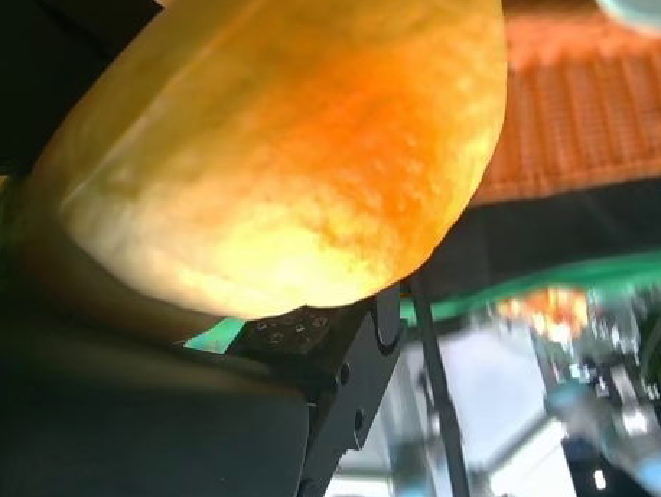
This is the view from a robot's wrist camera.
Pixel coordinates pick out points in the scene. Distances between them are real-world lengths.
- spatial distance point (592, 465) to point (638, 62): 633.7 centimetres.
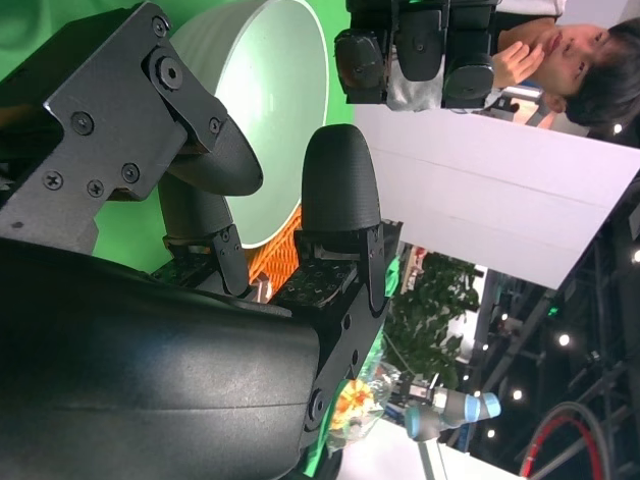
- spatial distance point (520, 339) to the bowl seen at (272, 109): 604.9 centimetres.
